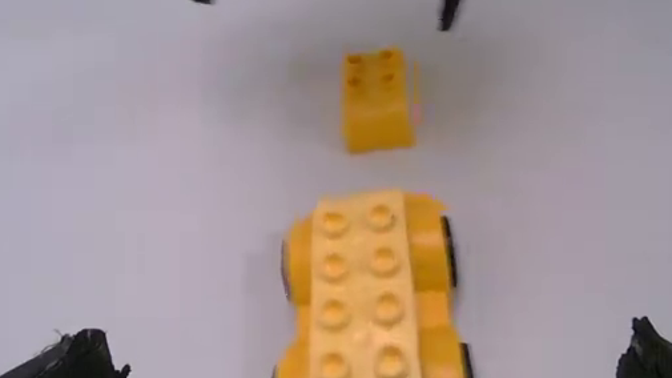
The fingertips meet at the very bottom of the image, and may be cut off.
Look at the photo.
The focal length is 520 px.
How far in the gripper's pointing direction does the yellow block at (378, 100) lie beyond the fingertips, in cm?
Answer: approx. 15.8 centimetres
